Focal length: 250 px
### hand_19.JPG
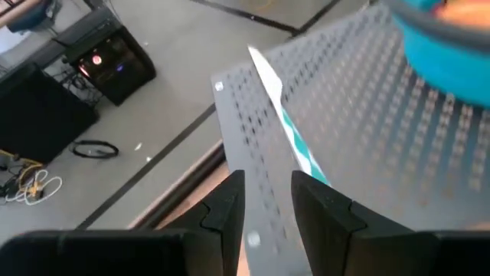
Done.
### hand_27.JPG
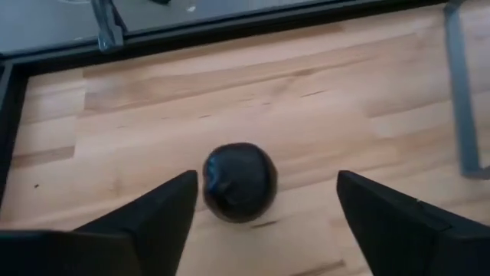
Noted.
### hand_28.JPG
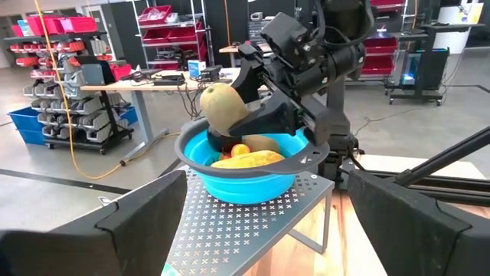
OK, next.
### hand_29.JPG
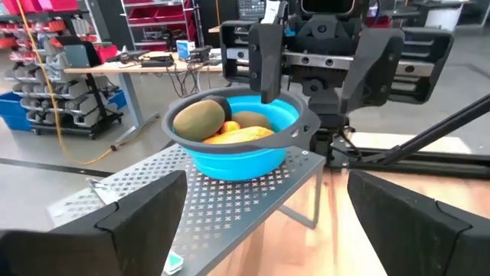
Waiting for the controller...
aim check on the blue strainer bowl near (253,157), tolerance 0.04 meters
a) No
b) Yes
a) No
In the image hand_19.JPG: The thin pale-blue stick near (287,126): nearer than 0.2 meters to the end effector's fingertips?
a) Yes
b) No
a) Yes
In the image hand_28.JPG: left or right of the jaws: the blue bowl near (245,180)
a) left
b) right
a) left
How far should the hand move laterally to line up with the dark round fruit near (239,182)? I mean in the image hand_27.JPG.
0.015 meters left
